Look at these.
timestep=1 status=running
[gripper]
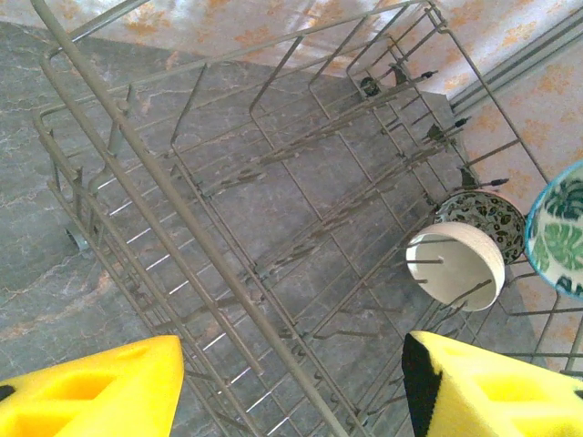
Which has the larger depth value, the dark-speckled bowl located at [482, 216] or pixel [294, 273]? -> the dark-speckled bowl located at [482, 216]
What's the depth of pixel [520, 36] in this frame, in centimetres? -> about 60.1 centimetres
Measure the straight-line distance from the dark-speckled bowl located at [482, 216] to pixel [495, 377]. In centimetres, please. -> about 50.7 centimetres
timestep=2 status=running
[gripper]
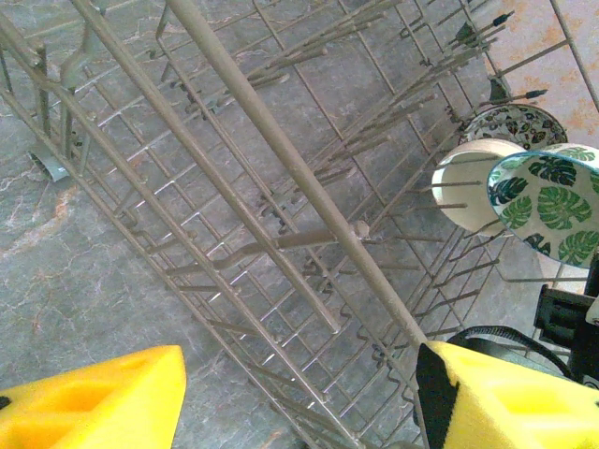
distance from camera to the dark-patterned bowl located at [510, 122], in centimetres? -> about 42.8 centimetres
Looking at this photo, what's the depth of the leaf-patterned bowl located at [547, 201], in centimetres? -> about 34.4 centimetres
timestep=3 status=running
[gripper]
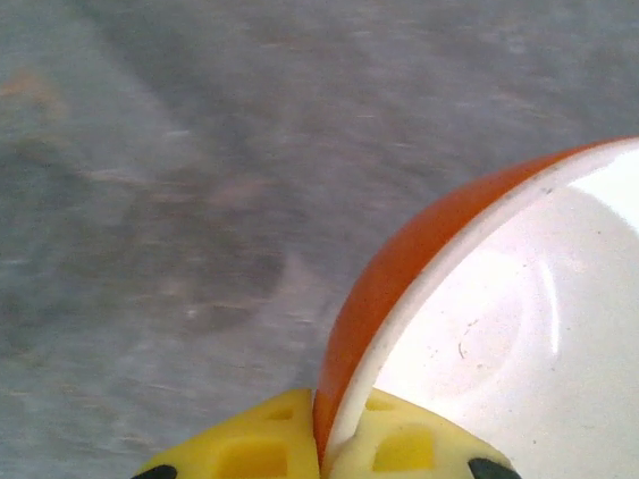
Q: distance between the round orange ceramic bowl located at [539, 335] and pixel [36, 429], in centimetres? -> about 16.8 centimetres
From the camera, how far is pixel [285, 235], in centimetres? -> about 19.5 centimetres
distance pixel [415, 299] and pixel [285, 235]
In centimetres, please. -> about 13.5 centimetres
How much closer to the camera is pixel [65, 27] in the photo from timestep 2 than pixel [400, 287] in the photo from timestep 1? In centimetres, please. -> 21.6 centimetres
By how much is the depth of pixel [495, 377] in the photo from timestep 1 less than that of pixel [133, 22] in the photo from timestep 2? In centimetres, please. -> 24.7 centimetres
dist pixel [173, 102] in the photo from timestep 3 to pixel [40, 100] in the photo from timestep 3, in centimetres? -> about 4.2 centimetres
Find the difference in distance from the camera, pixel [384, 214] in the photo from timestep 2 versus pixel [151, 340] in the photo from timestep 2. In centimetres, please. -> about 15.3 centimetres
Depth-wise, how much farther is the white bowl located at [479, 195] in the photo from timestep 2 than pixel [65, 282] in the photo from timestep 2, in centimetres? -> about 14.5 centimetres
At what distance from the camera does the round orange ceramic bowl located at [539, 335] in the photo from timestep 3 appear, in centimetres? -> about 12.8 centimetres
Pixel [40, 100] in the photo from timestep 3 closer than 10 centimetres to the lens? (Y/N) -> N
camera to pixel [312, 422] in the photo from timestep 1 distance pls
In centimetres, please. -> about 38.3 centimetres
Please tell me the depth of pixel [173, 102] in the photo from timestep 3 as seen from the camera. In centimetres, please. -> about 16.5 centimetres
